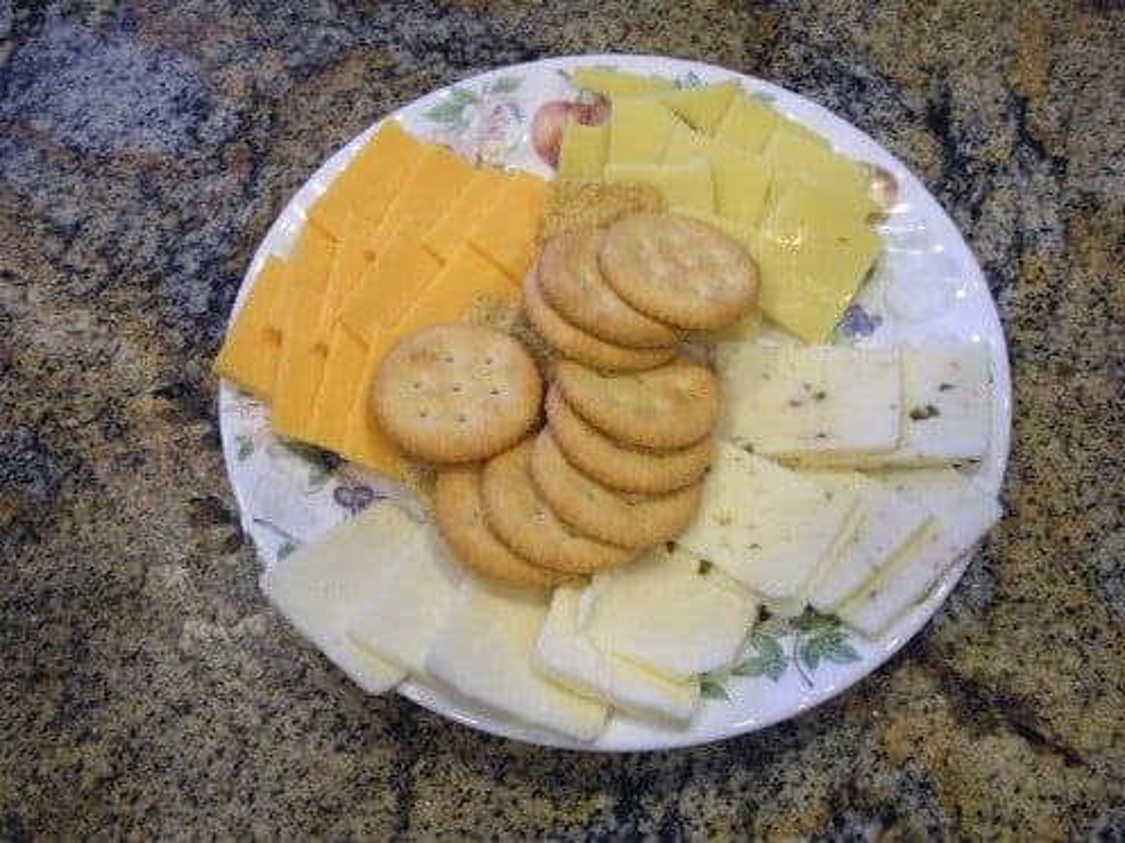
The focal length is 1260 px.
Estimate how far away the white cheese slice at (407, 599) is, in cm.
33.6
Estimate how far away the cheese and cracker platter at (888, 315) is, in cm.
35.4
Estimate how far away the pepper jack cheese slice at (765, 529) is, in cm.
34.2
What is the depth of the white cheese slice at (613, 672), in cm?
32.2
